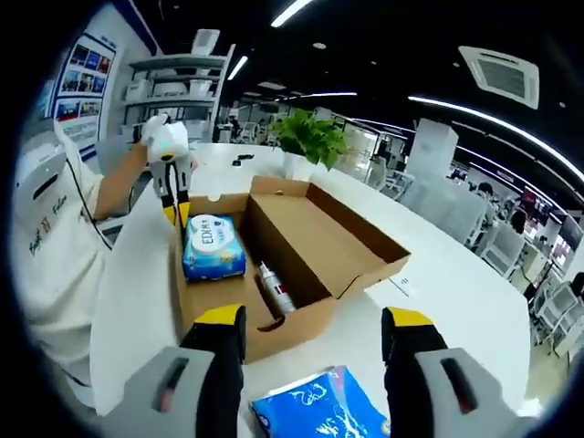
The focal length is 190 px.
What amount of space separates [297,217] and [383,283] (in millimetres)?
226

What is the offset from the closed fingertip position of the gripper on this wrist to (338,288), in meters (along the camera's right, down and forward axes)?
(0.023, 0.020, 0.080)

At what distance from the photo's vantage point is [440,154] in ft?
12.632

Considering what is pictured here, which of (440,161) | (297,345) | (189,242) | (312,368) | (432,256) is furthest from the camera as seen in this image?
(440,161)

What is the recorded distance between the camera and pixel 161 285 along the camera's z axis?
9.18 inches

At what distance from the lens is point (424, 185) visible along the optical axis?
0.949 meters

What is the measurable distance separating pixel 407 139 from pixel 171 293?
19.082 ft

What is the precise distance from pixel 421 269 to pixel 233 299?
45.5 centimetres

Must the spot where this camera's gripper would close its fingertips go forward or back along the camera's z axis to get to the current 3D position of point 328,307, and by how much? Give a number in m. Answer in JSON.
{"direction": "forward", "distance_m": 0.070}

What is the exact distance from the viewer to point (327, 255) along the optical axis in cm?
26.4

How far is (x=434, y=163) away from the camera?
13.241 feet

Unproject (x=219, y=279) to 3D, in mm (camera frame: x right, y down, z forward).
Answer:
(-143, 93, 279)

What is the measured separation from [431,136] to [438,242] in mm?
4874

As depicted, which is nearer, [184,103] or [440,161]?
[184,103]

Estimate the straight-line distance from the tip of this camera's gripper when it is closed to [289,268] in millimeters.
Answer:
141

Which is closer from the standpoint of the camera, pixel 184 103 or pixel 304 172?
pixel 304 172

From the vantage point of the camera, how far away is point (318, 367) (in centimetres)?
19.3

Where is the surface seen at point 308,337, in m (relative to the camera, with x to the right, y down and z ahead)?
(0.002, 0.149, 0.218)

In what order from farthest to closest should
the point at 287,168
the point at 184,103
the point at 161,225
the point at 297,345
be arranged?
the point at 184,103, the point at 287,168, the point at 161,225, the point at 297,345

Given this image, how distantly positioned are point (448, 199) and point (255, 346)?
1.075 m

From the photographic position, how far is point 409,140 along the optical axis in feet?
14.831

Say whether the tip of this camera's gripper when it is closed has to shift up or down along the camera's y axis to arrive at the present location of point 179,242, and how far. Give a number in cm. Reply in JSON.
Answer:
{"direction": "up", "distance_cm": 2.5}

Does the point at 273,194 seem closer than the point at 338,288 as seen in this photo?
No

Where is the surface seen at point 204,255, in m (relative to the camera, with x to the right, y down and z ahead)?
(-0.150, 0.047, 0.249)

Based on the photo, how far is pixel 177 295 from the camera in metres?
0.231

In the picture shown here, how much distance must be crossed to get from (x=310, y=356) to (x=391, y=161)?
543.4cm

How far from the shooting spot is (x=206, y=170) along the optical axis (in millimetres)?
792
